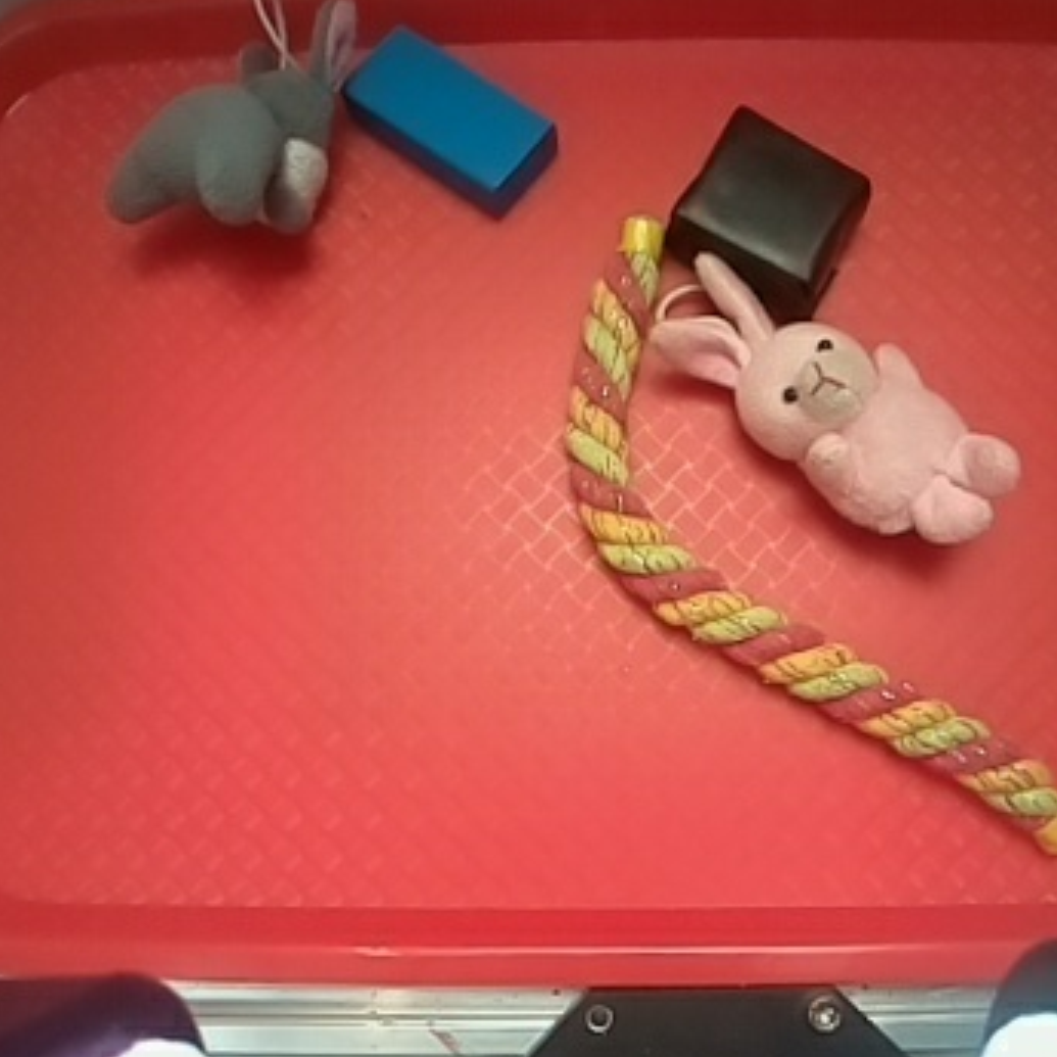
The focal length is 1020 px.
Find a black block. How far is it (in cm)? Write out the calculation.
Position in the image: (770, 200)
Opposite edges: (696, 176), (841, 263)
Size in the image = √((841 - 696)² + (263 - 176)²) = 169 px
Physical size ≈ 4.8 cm
Depth = focal length · physical size / size in the image = 1020 · 4.8 / 169 = 29.0 cm
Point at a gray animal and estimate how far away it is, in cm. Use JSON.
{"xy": [234, 148], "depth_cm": 25.9}
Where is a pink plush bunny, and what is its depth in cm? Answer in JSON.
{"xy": [862, 418], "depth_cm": 26.5}
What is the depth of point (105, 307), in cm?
30.8
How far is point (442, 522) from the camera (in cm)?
29.7
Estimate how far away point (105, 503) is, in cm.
30.1
